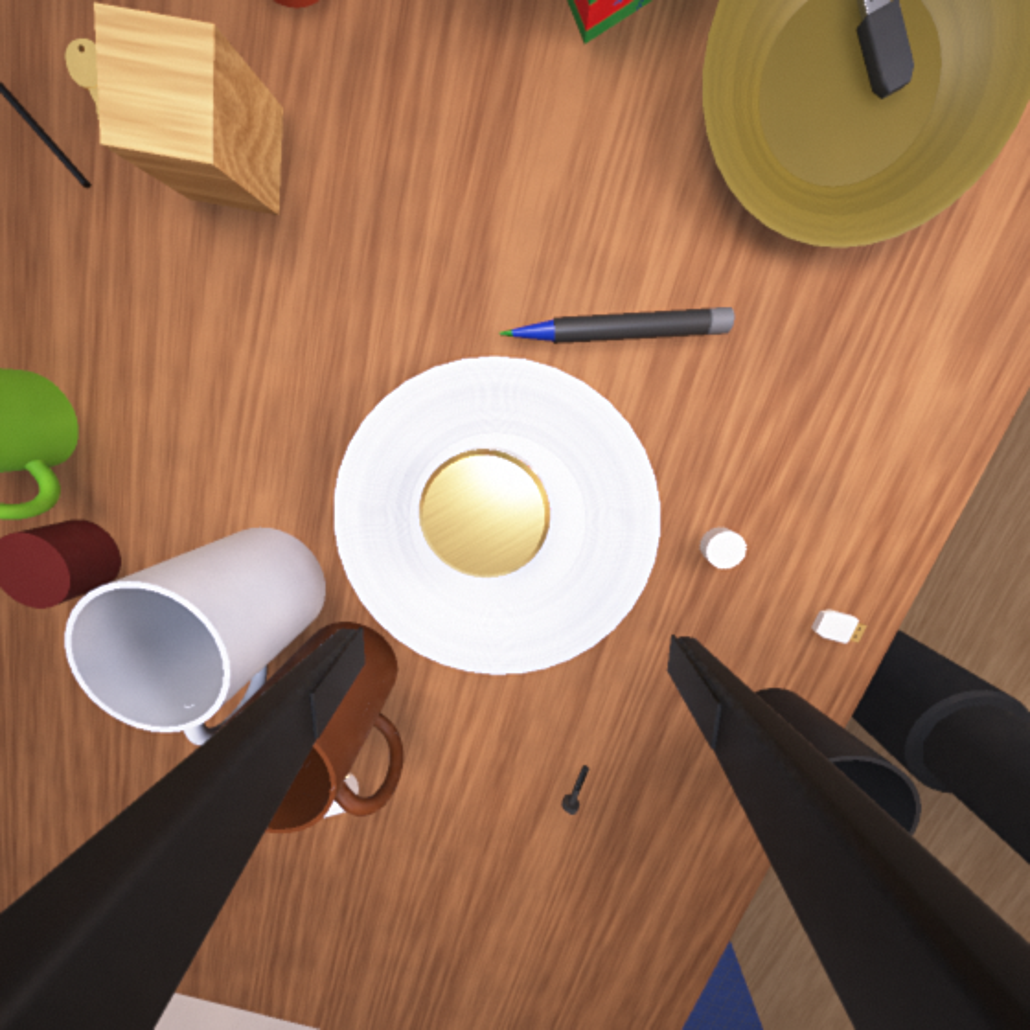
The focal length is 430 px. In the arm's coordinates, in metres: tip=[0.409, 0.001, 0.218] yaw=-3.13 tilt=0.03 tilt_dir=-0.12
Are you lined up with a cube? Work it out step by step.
Cube: at (186, 109)
Where the gripper would land: (526, 518)
Error right in the picture ≈ -0.172 m
Error up in the picture ≈ 0.206 m
Picture right, in the arm's axes = (cos(yaw), sin(yaw)) = (cos(-3.13), sin(-3.13)) = (-1.000, -0.012)
Picture up, in the arm's axes = (-sin(yaw), cos(yaw)) = (0.012, -1.000)
Move = error right × picture right + error up × picture up = -0.172 × (-1.000, -0.012) + 0.206 × (0.012, -1.000) = (0.174, -0.204) m
Goal = tip + move = (0.409, 0.001) + (0.174, -0.204) = (0.583, -0.203) m
Distance to move = √(0.174² + (-0.204)²) = 0.268 m
Lined up (within 0.02 m)? 0.268 ≥ 0.02, so no
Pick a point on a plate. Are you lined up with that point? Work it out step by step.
Plate: at (578, 547)
Where the gripper would land: (526, 518)
Error right in the picture ≈ 0.038 m
Error up in the picture ≈ -0.028 m
Picture right, in the arm's axes = (cos(yaw), sin(yaw)) = (cos(-3.13), sin(-3.13)) = (-1.000, -0.012)
Picture up, in the arm's axes = (-sin(yaw), cos(yaw)) = (0.012, -1.000)
Move = error right × picture right + error up × picture up = 0.038 × (-1.000, -0.012) + (-0.028) × (0.012, -1.000) = (-0.038, 0.028) m
Goal = tip + move = (0.409, 0.001) + (-0.038, 0.028) = (0.371, 0.029) m
Distance to move = √((-0.038)² + 0.028²) = 0.047 m
Lined up (within 0.02 m)? 0.047 ≥ 0.02, so no
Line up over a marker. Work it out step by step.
Marker: at (629, 326)
Where the gripper would land: (526, 518)
Error right in the picture ≈ 0.059 m
Error up in the picture ≈ 0.117 m
Picture right, in the arm's axes = (cos(yaw), sin(yaw)) = (cos(-3.13), sin(-3.13)) = (-1.000, -0.012)
Picture up, in the arm's axes = (-sin(yaw), cos(yaw)) = (0.012, -1.000)
Move = error right × picture right + error up × picture up = 0.059 × (-1.000, -0.012) + 0.117 × (0.012, -1.000) = (-0.058, -0.118) m
Goal = tip + move = (0.409, 0.001) + (-0.058, -0.118) = (0.351, -0.117) m
Distance to move = √((-0.058)² + (-0.118)²) = 0.131 m
Already lined up (within 0.02 m)? 0.131 ≥ 0.02, so no
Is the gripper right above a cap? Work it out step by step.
Cap: at (721, 547)
Where the gripper would land: (526, 518)
Error right in the picture ≈ 0.134 m
Error up in the picture ≈ -0.023 m
Picture right, in the arm's axes = (cos(yaw), sin(yaw)) = (cos(-3.13), sin(-3.13)) = (-1.000, -0.012)
Picture up, in the arm's axes = (-sin(yaw), cos(yaw)) = (0.012, -1.000)
Move = error right × picture right + error up × picture up = 0.134 × (-1.000, -0.012) + (-0.023) × (0.012, -1.000) = (-0.134, 0.021) m
Goal = tip + move = (0.409, 0.001) + (-0.134, 0.021) = (0.275, 0.022) m
Distance to move = √((-0.134)² + 0.021²) = 0.136 m
Lined up (within 0.02 m)? 0.136 ≥ 0.02, so no
